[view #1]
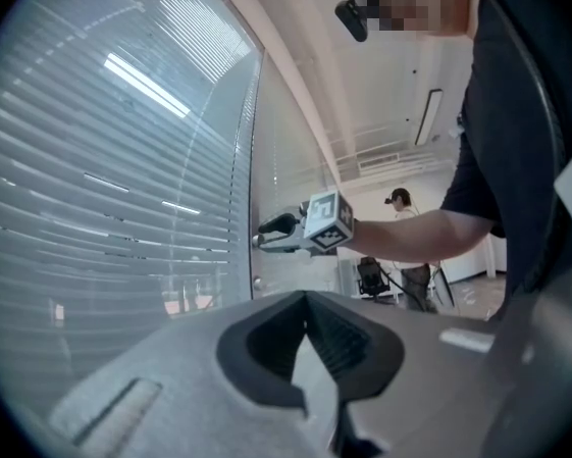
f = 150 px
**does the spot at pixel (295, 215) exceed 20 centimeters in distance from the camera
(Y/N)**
Y

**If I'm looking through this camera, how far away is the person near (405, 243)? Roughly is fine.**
26 centimeters

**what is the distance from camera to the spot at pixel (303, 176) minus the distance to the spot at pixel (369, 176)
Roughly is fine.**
-198 centimeters

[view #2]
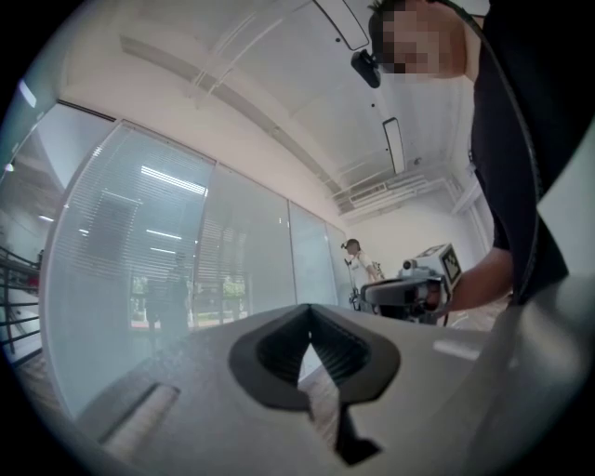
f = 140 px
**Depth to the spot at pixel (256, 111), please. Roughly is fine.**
161 centimeters

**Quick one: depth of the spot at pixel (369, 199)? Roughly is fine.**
285 centimeters

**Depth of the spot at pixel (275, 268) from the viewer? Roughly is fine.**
143 centimeters

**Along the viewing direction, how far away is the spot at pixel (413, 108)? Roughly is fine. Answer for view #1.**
166 centimeters

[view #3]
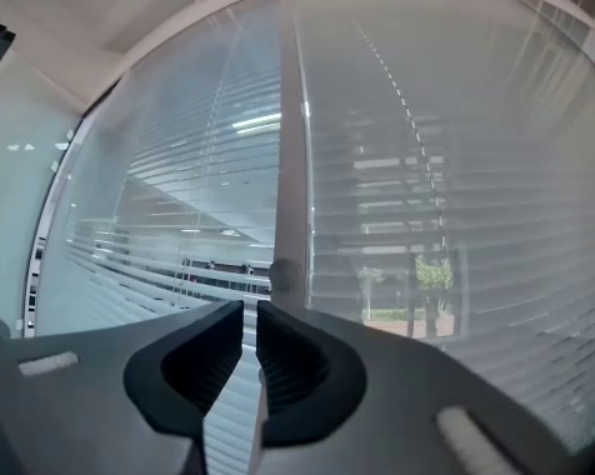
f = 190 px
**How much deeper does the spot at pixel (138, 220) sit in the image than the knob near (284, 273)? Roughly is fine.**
12 centimeters

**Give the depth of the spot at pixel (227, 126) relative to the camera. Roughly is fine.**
28 centimeters

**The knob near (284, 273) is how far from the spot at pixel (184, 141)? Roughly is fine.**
34 centimeters

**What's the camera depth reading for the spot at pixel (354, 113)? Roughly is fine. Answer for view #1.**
202 centimeters

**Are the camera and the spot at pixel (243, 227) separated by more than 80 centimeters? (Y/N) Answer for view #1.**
N

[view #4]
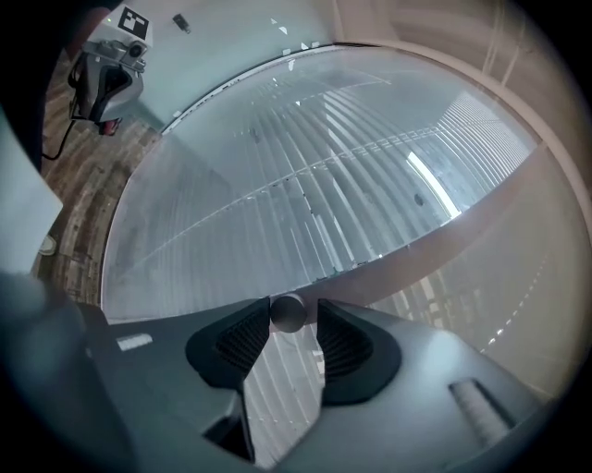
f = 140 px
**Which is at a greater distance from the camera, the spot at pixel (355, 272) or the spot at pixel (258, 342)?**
the spot at pixel (355, 272)

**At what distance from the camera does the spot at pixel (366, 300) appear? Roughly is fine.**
10 centimeters

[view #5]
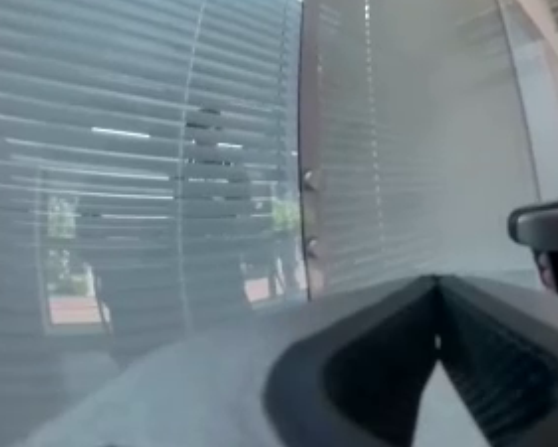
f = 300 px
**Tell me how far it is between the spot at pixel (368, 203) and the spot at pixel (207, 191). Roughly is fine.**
26 centimeters

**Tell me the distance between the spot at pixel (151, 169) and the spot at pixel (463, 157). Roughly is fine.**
69 centimeters

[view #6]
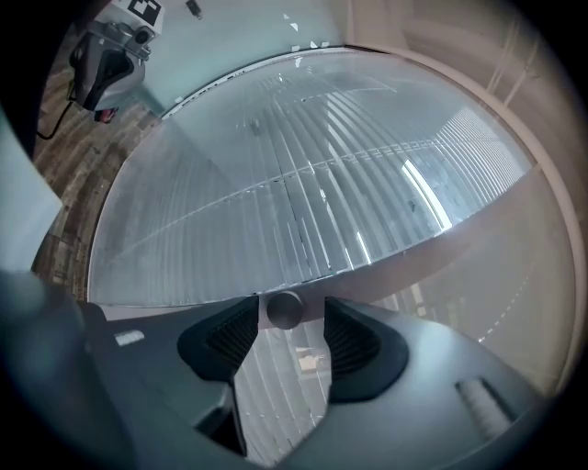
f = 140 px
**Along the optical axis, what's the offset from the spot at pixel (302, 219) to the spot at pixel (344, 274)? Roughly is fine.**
-5 centimeters

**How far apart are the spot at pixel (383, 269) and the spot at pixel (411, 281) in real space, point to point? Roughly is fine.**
3 centimeters

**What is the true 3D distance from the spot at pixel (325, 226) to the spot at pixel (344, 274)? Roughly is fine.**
6 centimeters

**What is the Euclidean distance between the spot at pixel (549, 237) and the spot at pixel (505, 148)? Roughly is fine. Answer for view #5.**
90 centimeters

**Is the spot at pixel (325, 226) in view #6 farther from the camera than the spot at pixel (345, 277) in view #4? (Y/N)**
Y

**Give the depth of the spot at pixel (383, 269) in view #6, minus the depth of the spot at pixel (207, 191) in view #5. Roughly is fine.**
-31 centimeters

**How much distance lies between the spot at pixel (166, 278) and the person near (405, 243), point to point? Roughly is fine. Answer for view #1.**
42 centimeters

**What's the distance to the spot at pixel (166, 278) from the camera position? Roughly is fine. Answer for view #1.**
20 centimeters

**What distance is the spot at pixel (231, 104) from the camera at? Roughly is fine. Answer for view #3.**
29 centimeters

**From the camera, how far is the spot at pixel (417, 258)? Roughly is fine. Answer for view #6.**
10 centimeters

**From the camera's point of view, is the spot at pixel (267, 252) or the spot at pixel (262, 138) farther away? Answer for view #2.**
the spot at pixel (262, 138)

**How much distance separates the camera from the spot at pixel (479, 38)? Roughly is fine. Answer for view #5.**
75 centimeters

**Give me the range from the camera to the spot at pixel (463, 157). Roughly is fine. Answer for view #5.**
66 centimeters

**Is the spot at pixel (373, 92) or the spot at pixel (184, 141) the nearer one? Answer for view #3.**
the spot at pixel (373, 92)

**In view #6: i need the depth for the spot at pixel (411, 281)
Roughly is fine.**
10 centimeters

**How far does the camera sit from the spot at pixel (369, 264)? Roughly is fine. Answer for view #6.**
11 centimeters

